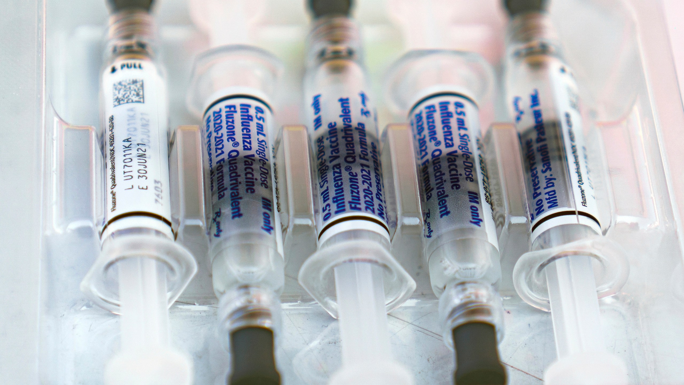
depth order point (200, 24) vs the white syringe label at (136, 146) - farther - point (200, 24)
camera range to the syringe barrel at (239, 164) - 218 mm
depth at the syringe plunger rod at (362, 312) - 205 mm
depth reading for point (513, 315) - 222 mm
the syringe at (456, 200) range from camera - 218 mm
measured depth of the gray needle cap at (477, 355) - 200 mm
point (430, 89) depth - 235 mm
point (92, 310) depth estimate - 214 mm
